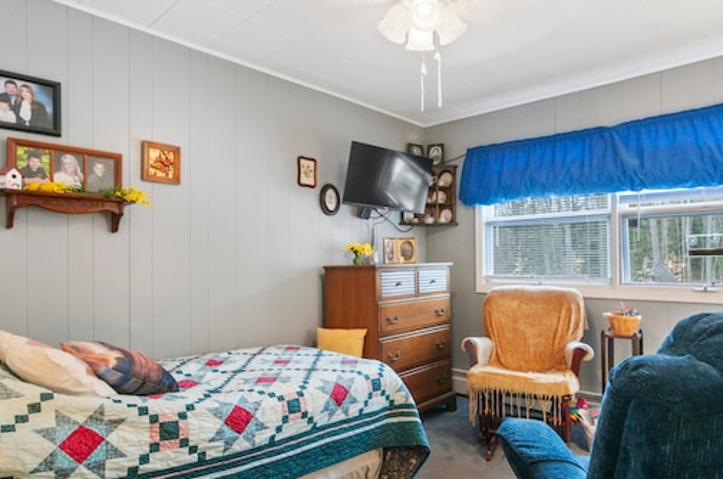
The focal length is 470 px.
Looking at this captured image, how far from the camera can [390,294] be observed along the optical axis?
341cm

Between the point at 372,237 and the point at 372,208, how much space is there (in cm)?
33

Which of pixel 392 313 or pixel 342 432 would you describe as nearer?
pixel 342 432

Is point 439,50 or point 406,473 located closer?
point 406,473

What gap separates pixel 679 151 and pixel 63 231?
3776mm

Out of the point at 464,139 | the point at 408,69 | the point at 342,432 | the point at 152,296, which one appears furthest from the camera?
the point at 464,139

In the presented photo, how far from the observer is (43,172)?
98.3 inches

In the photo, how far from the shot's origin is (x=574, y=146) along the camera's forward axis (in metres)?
3.55

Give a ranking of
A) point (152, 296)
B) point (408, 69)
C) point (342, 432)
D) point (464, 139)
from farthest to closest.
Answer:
point (464, 139), point (408, 69), point (152, 296), point (342, 432)

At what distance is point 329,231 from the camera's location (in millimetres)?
3826

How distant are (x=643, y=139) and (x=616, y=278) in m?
1.04

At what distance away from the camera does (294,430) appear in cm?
214

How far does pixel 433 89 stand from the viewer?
12.5ft

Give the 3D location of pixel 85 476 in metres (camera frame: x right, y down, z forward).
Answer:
(-0.90, 0.78, 1.61)

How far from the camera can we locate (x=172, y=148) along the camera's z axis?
2970 mm

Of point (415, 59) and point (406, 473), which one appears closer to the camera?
point (406, 473)

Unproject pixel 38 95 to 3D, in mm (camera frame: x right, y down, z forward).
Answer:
(-1626, -732, 2504)

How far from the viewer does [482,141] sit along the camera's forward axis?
4.21 metres

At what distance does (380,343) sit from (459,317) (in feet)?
4.25

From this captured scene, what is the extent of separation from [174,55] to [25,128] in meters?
0.94

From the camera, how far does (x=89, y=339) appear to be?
2627 millimetres

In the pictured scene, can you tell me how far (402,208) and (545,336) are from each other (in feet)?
5.00

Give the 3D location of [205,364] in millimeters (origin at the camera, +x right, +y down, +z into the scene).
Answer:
(-855, 697, 2683)
